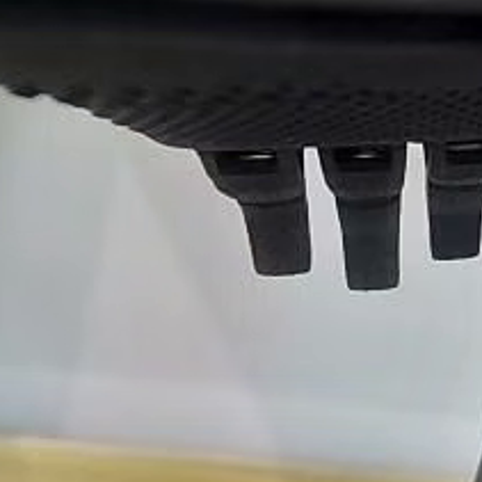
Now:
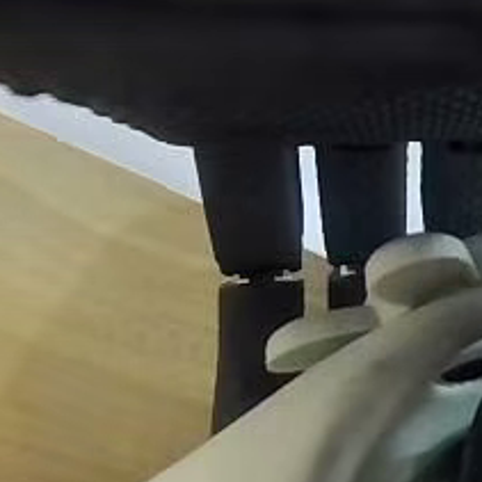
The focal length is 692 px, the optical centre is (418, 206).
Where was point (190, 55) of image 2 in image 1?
on the gripper
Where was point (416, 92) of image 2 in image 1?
on the gripper
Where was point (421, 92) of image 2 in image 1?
on the gripper
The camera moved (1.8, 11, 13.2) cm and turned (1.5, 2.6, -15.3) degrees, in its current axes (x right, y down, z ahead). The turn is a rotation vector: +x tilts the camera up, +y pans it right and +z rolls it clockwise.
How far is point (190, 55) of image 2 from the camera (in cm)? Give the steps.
In image 1: it moves with the camera, so can't triangulate
Depth by eye ≈ 5.8 cm
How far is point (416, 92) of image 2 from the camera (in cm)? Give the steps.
In image 1: it moves with the camera, so can't triangulate
Depth by eye ≈ 7.1 cm
